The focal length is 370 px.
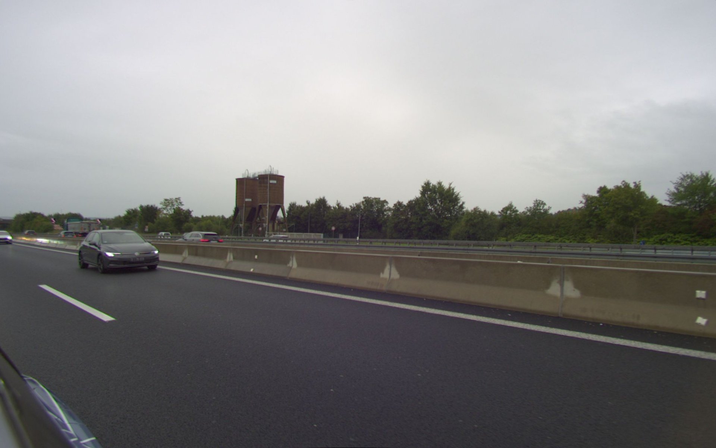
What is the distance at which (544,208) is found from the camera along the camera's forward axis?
7559cm

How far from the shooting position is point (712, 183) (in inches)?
2038

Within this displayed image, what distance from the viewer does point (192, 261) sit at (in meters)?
14.8

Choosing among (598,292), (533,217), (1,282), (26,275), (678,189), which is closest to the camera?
(598,292)

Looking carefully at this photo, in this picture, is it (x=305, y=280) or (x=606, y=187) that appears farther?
(x=606, y=187)

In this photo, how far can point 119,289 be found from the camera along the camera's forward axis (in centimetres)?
947

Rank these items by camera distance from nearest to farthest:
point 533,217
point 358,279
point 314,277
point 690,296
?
point 690,296, point 358,279, point 314,277, point 533,217

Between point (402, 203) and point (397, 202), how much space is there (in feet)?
4.71

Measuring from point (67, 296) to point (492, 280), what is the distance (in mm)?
9151

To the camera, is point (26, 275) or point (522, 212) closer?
point (26, 275)

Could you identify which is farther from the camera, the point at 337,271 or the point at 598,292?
the point at 337,271

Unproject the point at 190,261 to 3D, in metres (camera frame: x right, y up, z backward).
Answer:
(-6.51, -1.49, -14.99)

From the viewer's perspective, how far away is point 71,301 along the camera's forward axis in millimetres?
7874

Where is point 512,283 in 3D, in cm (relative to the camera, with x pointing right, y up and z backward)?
(287, -106, -668)

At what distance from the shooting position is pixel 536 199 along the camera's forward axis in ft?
252

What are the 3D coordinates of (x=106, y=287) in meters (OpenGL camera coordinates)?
(-6.47, -1.64, -9.79)

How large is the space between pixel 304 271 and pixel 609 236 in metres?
67.3

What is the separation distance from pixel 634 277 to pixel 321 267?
264 inches

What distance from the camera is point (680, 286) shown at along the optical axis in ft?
16.9

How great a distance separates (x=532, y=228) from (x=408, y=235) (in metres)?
24.7

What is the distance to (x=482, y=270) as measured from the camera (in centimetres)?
703

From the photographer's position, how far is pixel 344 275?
30.7ft

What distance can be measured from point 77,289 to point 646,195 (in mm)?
51730
